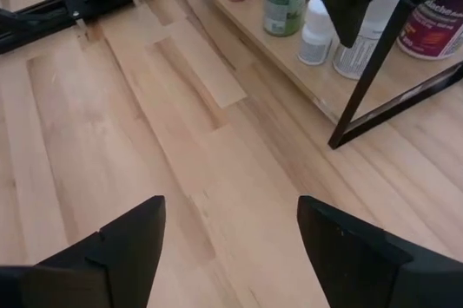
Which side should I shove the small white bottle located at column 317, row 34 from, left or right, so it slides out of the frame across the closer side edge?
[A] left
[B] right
A
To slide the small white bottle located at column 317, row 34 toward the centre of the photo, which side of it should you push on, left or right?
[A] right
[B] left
A
